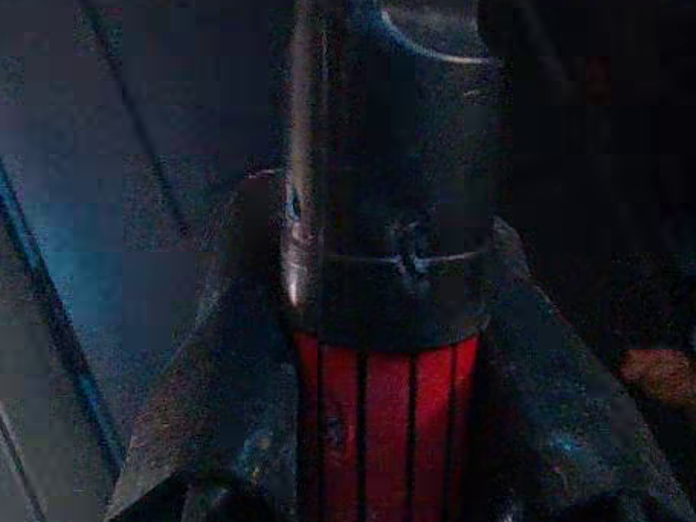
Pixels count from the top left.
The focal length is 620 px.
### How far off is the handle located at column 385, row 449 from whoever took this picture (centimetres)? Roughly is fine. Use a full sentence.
The camera sees the handle located at column 385, row 449 at a depth of 6 centimetres.

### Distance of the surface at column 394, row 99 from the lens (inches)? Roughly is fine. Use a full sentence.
The surface at column 394, row 99 sits 2 inches from the camera.

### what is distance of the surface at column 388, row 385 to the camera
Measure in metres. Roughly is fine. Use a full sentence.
The camera is separated from the surface at column 388, row 385 by 0.06 metres.

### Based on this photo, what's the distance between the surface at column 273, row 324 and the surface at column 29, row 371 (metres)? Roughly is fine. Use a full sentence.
In the real scene, the surface at column 273, row 324 and the surface at column 29, row 371 are separated by 0.52 metres, point to point.

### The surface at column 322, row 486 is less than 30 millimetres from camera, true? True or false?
False

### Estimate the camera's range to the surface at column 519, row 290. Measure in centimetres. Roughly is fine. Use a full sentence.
Looking through the camera, the surface at column 519, row 290 is about 7 centimetres away.

